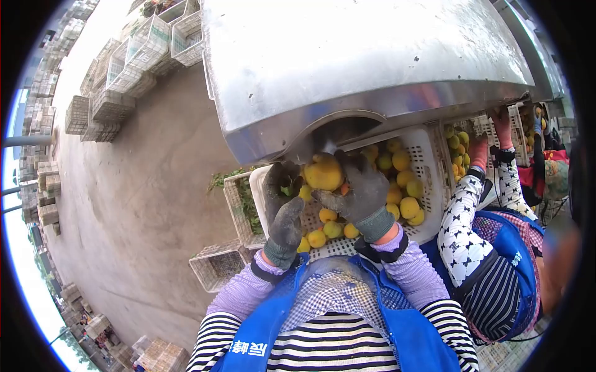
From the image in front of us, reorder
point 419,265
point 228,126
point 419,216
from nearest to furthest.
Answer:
point 228,126, point 419,265, point 419,216

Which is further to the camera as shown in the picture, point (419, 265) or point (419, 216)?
point (419, 216)

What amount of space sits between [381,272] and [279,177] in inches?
10.35

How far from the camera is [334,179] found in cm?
29.1

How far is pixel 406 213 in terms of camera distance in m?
0.528

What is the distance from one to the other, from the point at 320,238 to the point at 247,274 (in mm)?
372

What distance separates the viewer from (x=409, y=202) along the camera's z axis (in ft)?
1.700

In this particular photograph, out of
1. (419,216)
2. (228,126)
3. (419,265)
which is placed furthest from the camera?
(419,216)

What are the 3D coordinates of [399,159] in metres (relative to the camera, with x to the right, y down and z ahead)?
(0.373, -0.088, 0.590)

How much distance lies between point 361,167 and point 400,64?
0.162 metres

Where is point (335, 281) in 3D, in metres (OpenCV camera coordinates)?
(0.060, 0.140, 0.243)

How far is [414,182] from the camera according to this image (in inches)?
20.79

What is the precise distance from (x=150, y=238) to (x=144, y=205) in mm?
374

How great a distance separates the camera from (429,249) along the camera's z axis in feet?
1.441

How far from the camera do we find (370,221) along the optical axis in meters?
0.271

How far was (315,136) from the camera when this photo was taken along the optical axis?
1.293ft

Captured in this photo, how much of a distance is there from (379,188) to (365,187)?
26 mm

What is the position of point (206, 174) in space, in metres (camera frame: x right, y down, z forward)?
(-0.758, -0.083, 1.535)

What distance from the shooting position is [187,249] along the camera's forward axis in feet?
5.763

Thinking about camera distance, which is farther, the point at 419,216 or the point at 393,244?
the point at 419,216

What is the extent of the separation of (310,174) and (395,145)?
1.519 ft

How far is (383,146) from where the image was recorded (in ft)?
2.043
